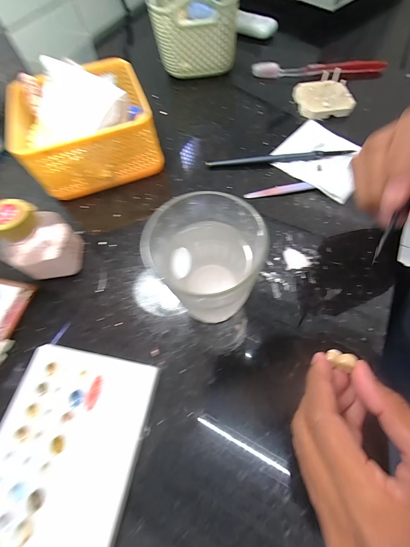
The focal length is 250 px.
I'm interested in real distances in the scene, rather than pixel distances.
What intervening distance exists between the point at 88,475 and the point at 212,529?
0.272 ft

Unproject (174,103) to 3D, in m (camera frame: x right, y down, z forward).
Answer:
(-0.042, -0.242, 0.343)

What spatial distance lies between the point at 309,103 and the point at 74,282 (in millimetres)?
350

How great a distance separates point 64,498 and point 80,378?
67mm

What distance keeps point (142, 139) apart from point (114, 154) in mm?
33

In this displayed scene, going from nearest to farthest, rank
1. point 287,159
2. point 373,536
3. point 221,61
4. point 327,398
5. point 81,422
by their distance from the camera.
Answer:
point 373,536 < point 327,398 < point 81,422 < point 287,159 < point 221,61

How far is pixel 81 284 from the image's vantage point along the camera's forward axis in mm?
236

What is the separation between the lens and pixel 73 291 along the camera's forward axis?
0.233 metres

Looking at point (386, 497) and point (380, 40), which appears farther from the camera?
point (380, 40)

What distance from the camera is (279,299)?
21.6 cm

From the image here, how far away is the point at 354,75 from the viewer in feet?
1.126

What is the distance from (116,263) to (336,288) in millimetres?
201

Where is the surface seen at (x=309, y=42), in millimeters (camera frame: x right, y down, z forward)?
(209, -462, 464)

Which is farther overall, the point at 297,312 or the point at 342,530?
the point at 297,312

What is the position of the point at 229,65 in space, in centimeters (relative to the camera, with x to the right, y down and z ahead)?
(3.7, -31.0, 35.2)

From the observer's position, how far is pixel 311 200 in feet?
0.839

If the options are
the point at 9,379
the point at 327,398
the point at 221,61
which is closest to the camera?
the point at 327,398

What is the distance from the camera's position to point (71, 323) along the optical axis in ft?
0.724

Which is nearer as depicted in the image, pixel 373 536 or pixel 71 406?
pixel 373 536

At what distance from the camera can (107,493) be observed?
0.559 ft

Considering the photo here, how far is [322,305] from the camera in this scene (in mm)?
211

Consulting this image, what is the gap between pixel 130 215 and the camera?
10.48 inches

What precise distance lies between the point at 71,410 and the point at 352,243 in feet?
0.865
